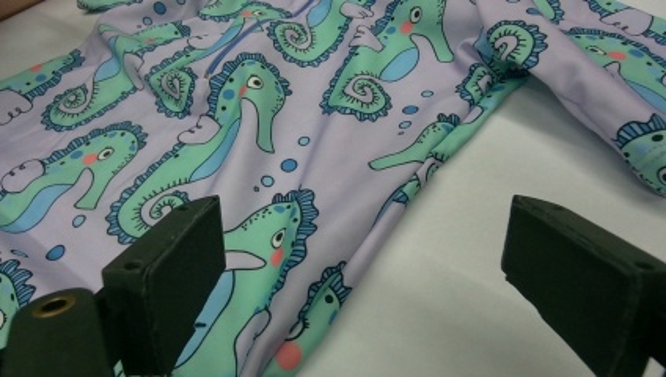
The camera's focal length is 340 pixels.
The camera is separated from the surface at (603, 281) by 6.2 centimetres.
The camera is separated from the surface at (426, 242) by 13.2 centimetres.
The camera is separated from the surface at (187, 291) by 7.4 centimetres.
